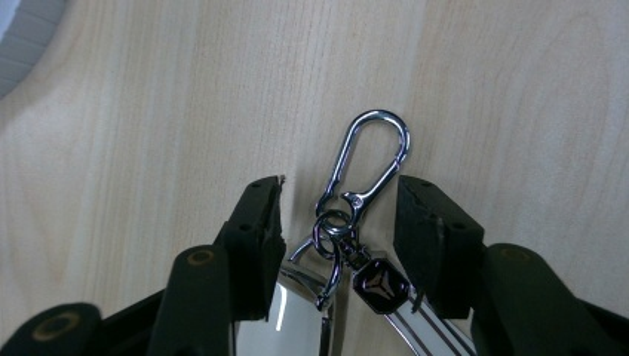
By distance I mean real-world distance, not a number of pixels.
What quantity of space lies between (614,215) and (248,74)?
0.431 feet

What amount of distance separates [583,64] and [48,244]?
8.54 inches

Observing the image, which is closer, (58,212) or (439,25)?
(439,25)

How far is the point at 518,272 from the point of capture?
6.1 cm

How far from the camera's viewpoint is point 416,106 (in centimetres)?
10.9

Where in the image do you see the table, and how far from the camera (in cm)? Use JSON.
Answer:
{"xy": [150, 111], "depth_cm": 12.7}

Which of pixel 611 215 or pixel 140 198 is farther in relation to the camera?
pixel 140 198

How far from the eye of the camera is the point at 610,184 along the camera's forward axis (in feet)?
0.332

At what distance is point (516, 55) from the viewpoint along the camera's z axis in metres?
0.103

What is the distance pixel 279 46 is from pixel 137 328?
9.6 centimetres

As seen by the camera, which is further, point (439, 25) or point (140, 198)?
point (140, 198)

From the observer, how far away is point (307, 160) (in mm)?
118

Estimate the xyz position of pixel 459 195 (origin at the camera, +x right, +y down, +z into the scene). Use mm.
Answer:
(49, 6, 110)

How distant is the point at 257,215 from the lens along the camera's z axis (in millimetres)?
77

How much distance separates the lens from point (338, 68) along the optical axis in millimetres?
113

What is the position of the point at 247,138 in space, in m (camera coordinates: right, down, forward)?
(-0.025, -0.015, 0.121)

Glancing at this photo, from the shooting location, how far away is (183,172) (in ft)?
0.417

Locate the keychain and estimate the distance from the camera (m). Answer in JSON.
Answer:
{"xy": [349, 223], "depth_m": 0.112}

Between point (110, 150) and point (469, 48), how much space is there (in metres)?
0.141
